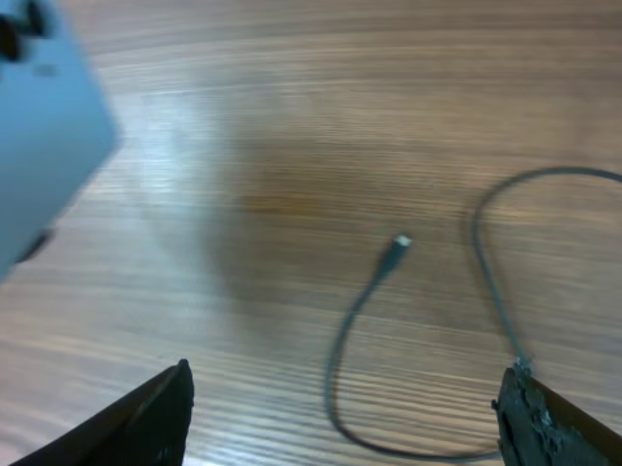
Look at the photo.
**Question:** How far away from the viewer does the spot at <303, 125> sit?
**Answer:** 36.5 centimeters.

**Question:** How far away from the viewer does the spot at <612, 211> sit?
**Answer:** 28.9 centimeters.

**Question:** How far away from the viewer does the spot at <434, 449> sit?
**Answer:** 31.5 centimeters.

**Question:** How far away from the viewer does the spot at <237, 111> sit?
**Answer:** 38.4 centimeters.

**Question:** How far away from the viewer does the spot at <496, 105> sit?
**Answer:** 31.8 centimeters.

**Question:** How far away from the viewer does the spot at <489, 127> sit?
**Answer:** 31.9 centimeters.

